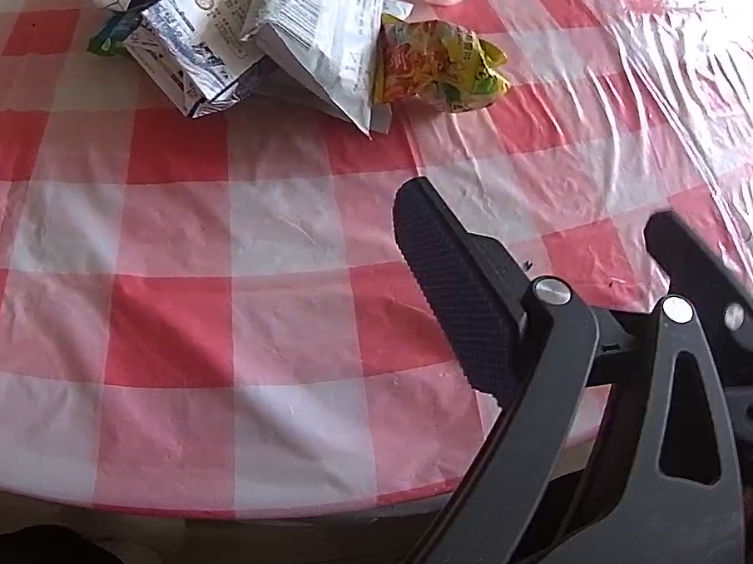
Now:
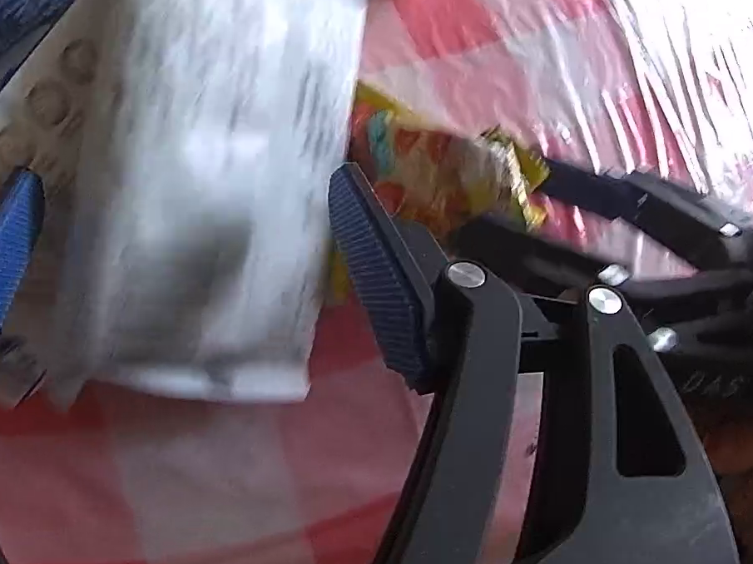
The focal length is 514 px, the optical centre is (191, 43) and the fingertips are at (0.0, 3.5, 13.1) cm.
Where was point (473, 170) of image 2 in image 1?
[449, 36]
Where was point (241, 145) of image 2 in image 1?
out of view
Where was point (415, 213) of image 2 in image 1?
[416, 57]
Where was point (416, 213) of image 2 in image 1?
[416, 57]
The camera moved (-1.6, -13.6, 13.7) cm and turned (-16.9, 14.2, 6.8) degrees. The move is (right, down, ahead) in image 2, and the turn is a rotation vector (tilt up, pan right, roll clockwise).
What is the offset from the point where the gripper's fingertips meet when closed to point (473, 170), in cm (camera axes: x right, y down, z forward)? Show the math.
Match in image 1: (449, 36)
Lens distortion: too large to triangulate
Estimated depth: about 13.5 cm
Right of the camera: about 8.5 cm
Down from the camera: about 3.8 cm
From the fingertips = (right, down, depth) - fingertips = (8.5, 3.8, 13.5) - (0.0, 3.5, 13.1) = (8.5, 0.3, 0.4) cm
Would closing now pinch that exact spot? no
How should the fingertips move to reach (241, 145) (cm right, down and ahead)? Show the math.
Match in image 1: out of view, so can't triangulate
Estimated depth: about 12.3 cm
Right of the camera = (x - centre x) * depth / focal length = (241 - 191) * 12.3 / 514 = 1.2 cm
Down from the camera = (y - centre y) * depth / focal length = (145 - 43) * 12.3 / 514 = 2.4 cm
From the fingertips = (right, down, depth) - fingertips = (1.2, 2.4, 12.3) - (0.0, 3.5, 13.1) = (1.2, -1.1, -0.8) cm
Would closing now pinch that exact spot? maybe
